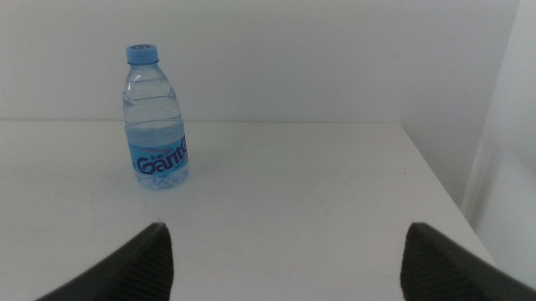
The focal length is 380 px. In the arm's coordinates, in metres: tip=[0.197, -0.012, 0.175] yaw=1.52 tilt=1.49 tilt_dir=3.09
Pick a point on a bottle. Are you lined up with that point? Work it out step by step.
Bottle: at (152, 111)
Going straight down, the gripper lands: below the picture
Offset right in the picture ≈ -0.136 m
Offset up in the picture ≈ 0.303 m
Picture right, in the arm's axes = (cos(yaw), sin(yaw)) = (cos(1.52), sin(1.52)) = (0.051, 0.999)
Picture up, in the arm's axes = (-sin(yaw), cos(yaw)) = (-0.999, 0.051)
Move = offset right × picture right + offset up × picture up = -0.136 × (0.051, 0.999) + 0.303 × (-0.999, 0.051) = (-0.310, -0.120) m
Target = tip + move = (0.197, -0.012) + (-0.310, -0.120) = (-0.113, -0.132) m
Length of the move = √((-0.310)² + (-0.120)²) = 0.332 m
Lined up (within 0.02 m)? 0.332 ≥ 0.02, so no
